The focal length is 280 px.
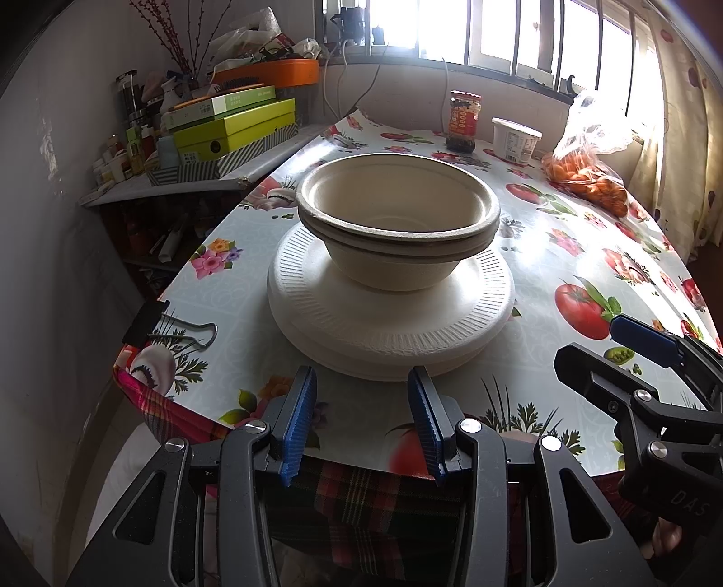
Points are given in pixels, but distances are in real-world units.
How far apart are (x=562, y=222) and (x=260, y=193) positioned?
412 mm

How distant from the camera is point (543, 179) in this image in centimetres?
43.6

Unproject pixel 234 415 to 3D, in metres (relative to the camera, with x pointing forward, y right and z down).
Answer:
(0.139, -0.072, 0.065)

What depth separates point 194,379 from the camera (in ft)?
0.505

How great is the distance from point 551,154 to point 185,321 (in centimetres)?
75.3

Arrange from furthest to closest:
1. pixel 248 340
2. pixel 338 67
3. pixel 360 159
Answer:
pixel 338 67, pixel 360 159, pixel 248 340

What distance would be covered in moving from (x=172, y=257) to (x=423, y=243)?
835mm

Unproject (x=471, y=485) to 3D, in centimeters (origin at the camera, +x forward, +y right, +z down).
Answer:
(5.4, 2.8, 4.5)

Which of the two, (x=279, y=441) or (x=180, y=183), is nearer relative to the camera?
(x=279, y=441)

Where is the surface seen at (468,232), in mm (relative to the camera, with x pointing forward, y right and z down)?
(125, 53, -35)

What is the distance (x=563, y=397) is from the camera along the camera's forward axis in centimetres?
13.9

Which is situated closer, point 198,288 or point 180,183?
point 198,288

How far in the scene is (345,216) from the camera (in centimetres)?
20.4

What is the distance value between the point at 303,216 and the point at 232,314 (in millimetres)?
99

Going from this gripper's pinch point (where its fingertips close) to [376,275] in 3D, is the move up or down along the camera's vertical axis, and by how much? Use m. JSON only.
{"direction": "up", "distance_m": 0.051}

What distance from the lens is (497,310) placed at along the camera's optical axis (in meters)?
0.158

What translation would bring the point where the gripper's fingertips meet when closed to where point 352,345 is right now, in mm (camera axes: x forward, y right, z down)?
(14, -4, -13)

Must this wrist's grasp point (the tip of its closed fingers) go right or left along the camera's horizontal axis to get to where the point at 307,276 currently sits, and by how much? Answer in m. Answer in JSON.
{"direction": "left", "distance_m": 0.035}

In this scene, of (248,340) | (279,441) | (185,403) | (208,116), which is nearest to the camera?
(279,441)

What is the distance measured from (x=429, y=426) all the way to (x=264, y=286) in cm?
17.2

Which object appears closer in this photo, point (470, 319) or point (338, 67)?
point (470, 319)

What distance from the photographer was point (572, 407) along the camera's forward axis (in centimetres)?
13.3

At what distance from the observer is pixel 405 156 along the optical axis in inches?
7.97

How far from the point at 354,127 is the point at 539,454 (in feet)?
2.210

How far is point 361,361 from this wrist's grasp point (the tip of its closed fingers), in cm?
1.4

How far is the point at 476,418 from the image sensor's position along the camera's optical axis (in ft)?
0.451

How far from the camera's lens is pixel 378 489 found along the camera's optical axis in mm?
114
